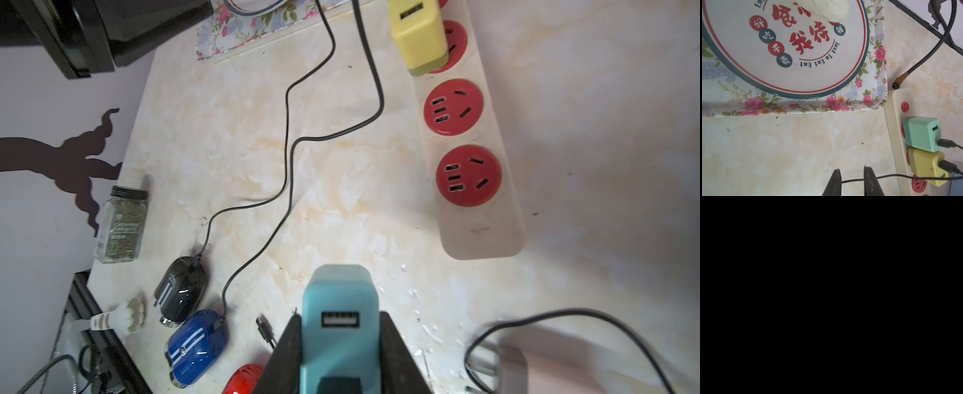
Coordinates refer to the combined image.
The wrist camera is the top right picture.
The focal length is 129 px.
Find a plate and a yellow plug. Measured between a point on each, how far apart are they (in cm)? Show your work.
Plate: at (805, 77), depth: about 17.6 cm
Yellow plug: at (926, 165), depth: about 18.4 cm
Gap across the image: about 20.6 cm
Depth gap = 18.4 - 17.6 = 0.8 cm
Total distance = sqrt(gap across the image^2 + depth gap^2) = sqrt(20.6^2 + 0.8^2) = 20.6 cm
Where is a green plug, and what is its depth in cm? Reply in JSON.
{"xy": [921, 132], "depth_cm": 18.2}
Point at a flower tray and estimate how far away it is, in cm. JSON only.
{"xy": [876, 87], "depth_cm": 23.5}
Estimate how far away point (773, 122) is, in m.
0.170
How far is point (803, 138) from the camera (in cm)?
18.3
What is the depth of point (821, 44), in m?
0.191
